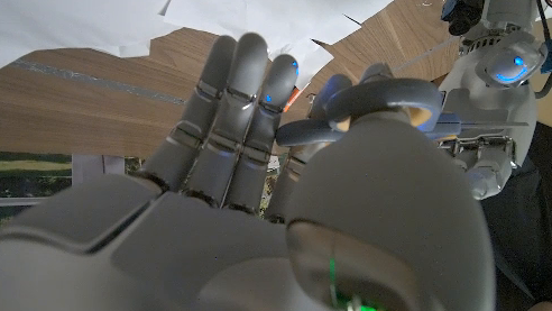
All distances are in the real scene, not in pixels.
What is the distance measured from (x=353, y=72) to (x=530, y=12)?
0.331 meters

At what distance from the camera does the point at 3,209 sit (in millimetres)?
428

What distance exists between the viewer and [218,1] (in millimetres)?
279

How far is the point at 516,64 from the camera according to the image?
0.648 feet

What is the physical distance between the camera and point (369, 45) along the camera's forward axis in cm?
47.4

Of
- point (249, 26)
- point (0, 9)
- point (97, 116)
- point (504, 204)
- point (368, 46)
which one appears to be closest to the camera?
point (0, 9)

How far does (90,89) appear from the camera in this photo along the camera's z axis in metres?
0.369

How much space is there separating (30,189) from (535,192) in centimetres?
214.7

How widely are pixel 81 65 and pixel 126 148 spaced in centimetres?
28.9

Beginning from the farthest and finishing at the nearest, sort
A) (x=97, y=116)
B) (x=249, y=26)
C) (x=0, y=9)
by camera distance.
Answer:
(x=97, y=116) → (x=249, y=26) → (x=0, y=9)

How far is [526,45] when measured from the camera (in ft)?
0.641

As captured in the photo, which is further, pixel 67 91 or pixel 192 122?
pixel 67 91

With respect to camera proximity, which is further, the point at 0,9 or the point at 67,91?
the point at 67,91

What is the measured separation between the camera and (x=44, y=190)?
0.477m

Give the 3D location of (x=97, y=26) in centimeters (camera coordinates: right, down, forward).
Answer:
(-18.1, -12.1, 25.1)

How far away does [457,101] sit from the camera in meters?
0.243

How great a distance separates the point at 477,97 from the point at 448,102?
0.024m

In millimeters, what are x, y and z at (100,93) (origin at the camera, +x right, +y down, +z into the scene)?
(-271, -88, 385)

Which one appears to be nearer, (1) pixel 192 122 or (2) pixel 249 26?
(1) pixel 192 122

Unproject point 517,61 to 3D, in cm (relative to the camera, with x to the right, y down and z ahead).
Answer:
(19.1, -6.9, 19.6)

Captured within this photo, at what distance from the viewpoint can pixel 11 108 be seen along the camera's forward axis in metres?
0.358

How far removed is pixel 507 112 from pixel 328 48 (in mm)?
293

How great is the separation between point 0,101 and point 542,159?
2.222 metres
